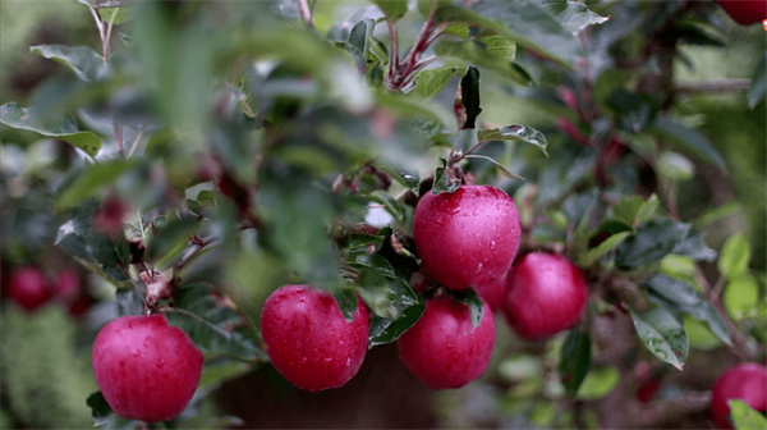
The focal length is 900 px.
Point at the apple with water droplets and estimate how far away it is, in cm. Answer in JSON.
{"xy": [146, 367], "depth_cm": 53.7}
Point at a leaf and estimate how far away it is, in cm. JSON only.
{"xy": [689, 303], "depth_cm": 67.3}
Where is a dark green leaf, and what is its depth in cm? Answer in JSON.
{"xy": [651, 242], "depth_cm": 66.7}
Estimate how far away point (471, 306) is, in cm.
55.4
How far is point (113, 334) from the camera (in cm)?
54.1
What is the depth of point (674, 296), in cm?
67.2
